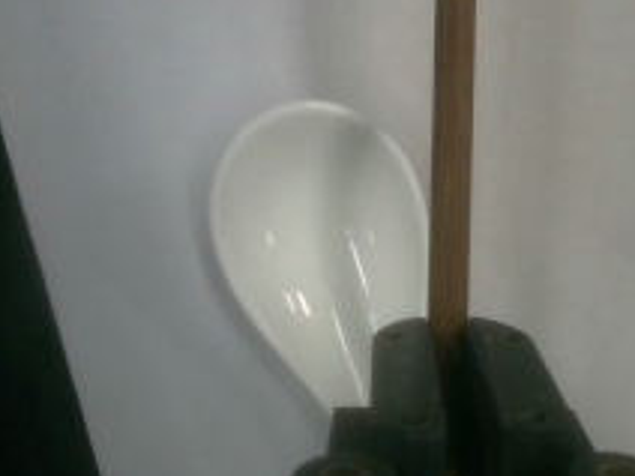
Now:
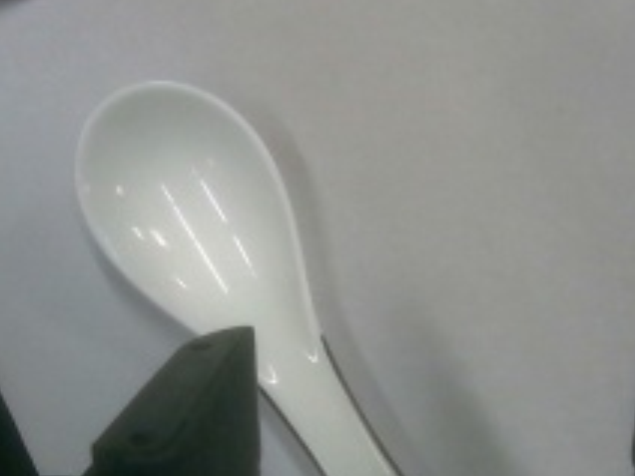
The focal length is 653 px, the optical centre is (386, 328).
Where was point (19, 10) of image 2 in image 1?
out of view
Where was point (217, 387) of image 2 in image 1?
on the gripper
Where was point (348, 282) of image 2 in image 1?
hidden
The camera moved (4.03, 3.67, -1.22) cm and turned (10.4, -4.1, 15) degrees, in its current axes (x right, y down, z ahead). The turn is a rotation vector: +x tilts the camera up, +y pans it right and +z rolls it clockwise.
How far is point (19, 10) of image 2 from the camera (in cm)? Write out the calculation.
Same point in image 1: out of view, so can't triangulate
Depth by eye ≈ 16.4 cm
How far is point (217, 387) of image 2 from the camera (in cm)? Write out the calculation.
Same point in image 1: it moves with the camera, so can't triangulate
Depth by eye ≈ 8.3 cm
